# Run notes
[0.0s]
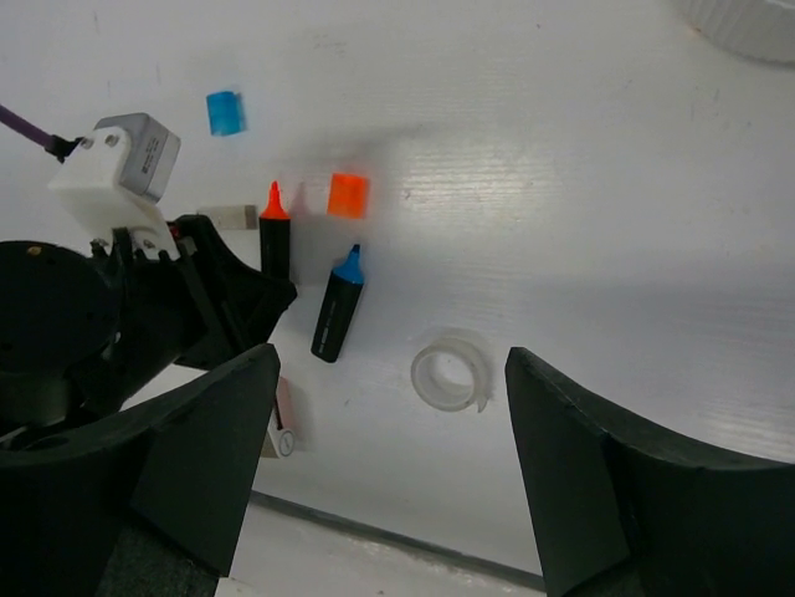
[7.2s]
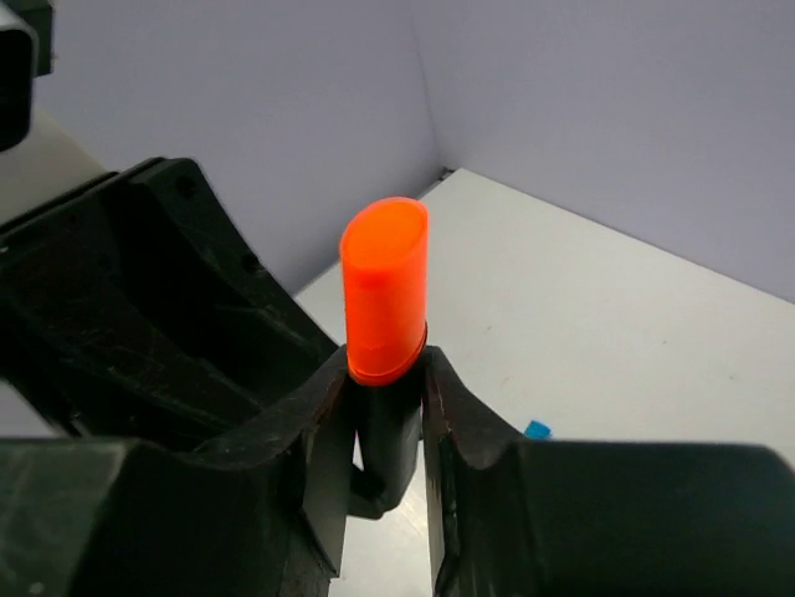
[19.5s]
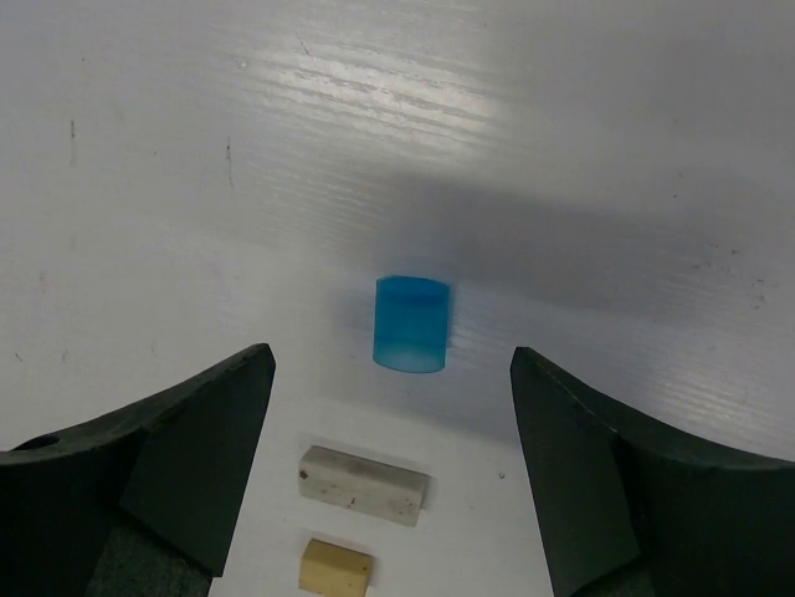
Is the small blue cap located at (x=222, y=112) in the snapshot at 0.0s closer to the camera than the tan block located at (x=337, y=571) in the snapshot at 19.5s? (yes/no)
No.

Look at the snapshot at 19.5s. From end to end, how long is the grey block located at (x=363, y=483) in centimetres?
About 5.4 cm.

